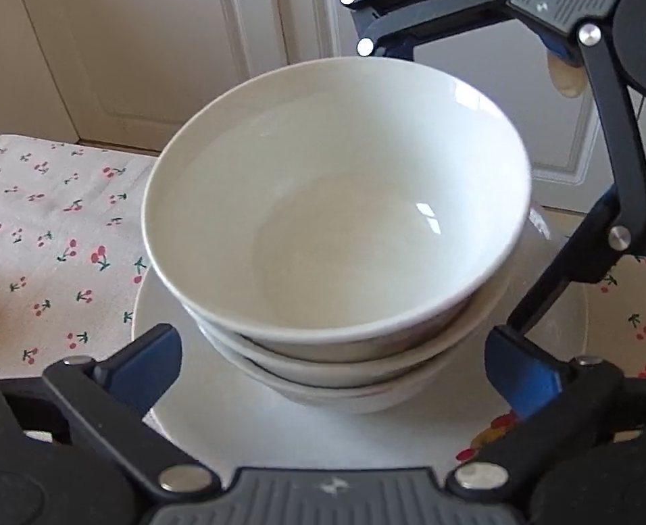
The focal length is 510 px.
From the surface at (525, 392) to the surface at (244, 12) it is 77.8 cm.
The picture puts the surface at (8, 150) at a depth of 38.2 cm.
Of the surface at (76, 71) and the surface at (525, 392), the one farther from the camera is the surface at (76, 71).
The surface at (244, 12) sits 73.6 cm from the camera.
